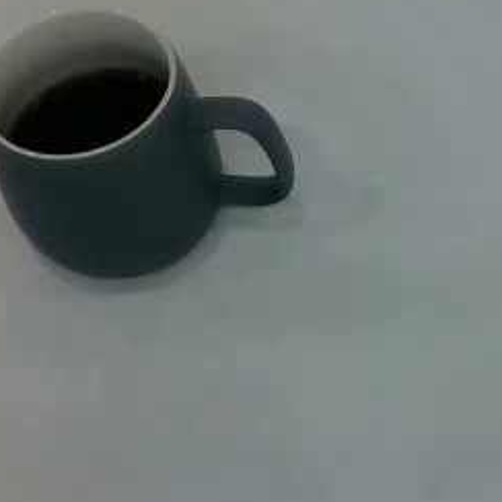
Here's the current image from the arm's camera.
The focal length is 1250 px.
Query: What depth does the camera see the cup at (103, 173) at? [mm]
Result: about 503 millimeters
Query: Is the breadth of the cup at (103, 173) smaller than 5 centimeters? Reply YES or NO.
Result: NO
